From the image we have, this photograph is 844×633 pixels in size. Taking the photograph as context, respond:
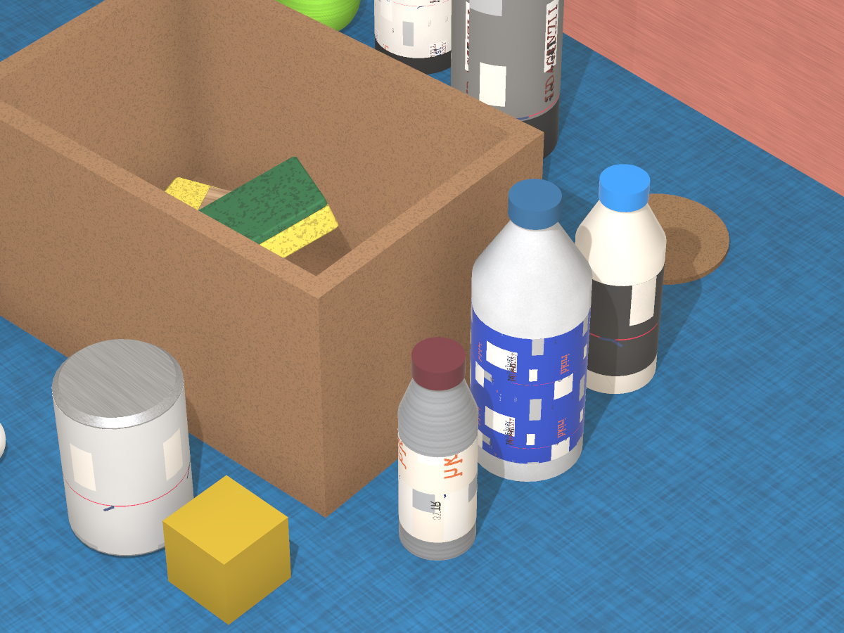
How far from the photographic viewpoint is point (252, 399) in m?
1.452

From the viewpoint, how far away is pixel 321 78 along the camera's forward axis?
5.128 ft

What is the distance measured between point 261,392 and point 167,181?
0.292 metres

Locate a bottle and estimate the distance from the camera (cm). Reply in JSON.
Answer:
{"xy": [623, 281], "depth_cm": 148.8}

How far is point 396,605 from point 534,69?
0.431 metres

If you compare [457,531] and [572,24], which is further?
[572,24]

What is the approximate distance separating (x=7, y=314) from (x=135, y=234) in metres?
0.188

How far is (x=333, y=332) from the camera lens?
138.2 cm

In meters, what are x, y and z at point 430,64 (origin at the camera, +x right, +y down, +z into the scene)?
(0.006, -0.183, 1.803)

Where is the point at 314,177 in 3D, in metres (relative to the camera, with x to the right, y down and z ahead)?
(-0.071, -0.091, 1.623)

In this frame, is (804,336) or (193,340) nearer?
(193,340)

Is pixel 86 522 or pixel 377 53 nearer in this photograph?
pixel 86 522

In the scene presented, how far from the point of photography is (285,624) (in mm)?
1402

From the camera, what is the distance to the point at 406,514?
56.20 inches

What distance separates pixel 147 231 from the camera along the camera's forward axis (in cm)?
143.5

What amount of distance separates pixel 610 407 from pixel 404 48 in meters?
0.381

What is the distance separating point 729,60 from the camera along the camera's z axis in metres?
1.963

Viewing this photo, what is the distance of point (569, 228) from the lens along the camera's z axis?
1673 mm
